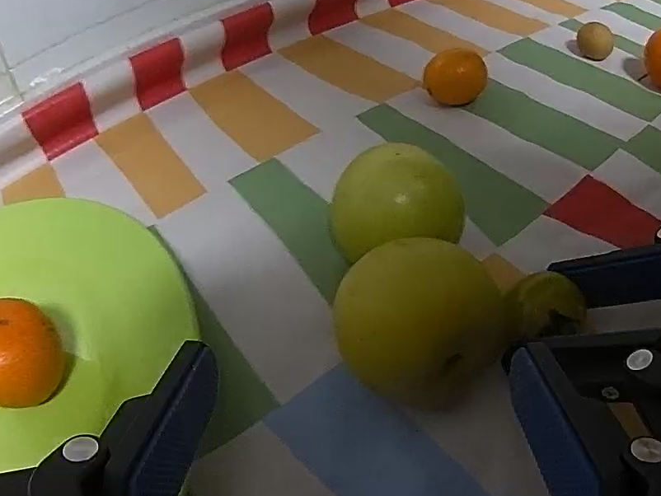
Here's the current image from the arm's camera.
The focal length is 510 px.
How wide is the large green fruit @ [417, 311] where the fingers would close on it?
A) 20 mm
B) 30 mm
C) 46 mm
C)
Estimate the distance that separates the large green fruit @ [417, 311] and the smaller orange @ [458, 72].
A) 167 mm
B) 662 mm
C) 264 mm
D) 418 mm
A)
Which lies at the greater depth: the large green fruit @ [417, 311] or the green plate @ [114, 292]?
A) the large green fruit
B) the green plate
B)
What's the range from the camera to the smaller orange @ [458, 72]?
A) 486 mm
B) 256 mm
B)
